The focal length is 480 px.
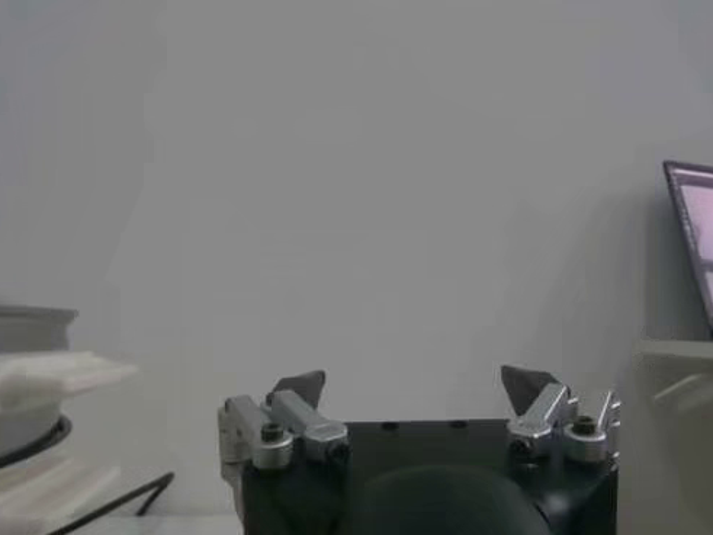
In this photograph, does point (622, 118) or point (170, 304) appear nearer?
point (170, 304)

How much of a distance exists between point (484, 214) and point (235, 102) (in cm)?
35.9

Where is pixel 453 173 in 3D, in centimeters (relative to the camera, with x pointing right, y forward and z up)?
(13.7, 66.4, 13.0)

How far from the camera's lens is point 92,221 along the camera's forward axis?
1.958ft

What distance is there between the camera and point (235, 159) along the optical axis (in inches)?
24.66

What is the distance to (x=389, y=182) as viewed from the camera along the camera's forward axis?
651 mm

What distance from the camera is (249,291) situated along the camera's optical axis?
61.5 cm

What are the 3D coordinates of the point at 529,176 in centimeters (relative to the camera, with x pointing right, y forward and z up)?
(25.1, 67.7, 13.1)

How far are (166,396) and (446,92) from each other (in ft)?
1.769

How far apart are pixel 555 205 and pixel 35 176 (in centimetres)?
66.3

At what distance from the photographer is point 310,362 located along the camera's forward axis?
61.8 centimetres

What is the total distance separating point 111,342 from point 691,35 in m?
0.969

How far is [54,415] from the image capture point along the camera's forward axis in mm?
315

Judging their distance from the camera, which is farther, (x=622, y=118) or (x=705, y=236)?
(x=622, y=118)

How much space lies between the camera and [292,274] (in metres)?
0.624

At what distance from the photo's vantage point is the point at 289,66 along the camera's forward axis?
0.645 meters

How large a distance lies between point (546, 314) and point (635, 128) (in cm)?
32.9

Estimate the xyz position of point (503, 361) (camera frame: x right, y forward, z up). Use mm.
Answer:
(203, 645, -129)

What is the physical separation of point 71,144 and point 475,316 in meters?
0.540

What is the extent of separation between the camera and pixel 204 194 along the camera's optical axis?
618 mm
